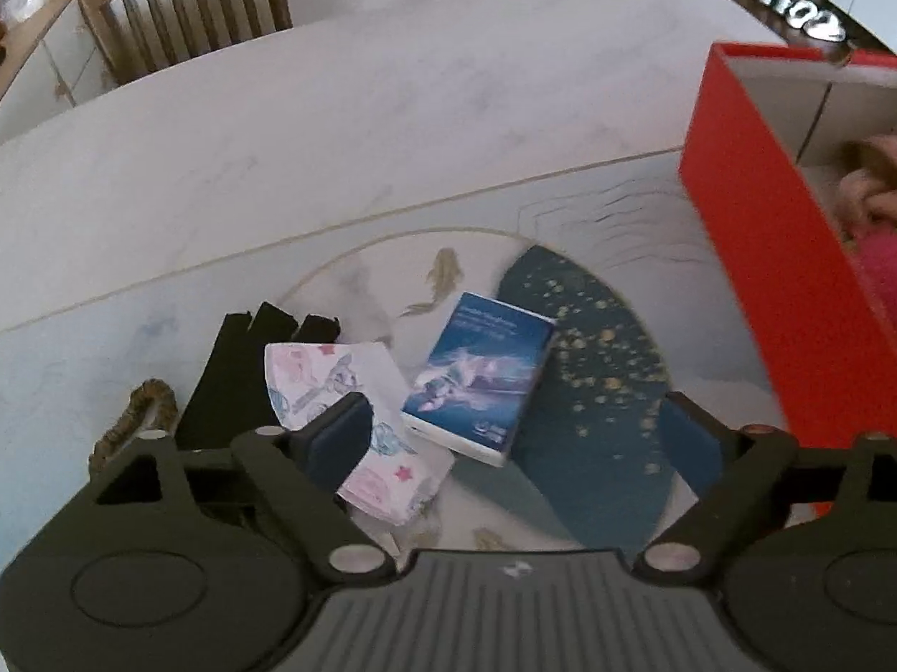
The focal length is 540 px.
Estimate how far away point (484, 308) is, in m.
0.270
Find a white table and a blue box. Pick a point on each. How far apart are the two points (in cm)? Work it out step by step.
White table: at (377, 96), depth ≈ 41.6 cm
Blue box: at (478, 375), depth ≈ 24.7 cm
Gap across the image ≈ 21.5 cm
Depth gap = 41.6 - 24.7 = 16.9 cm
Total distance = sqrt(gap across the image^2 + depth gap^2) = sqrt(21.5^2 + 16.9^2) = 27.3 cm
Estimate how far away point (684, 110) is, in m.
0.408
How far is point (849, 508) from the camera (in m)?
0.062
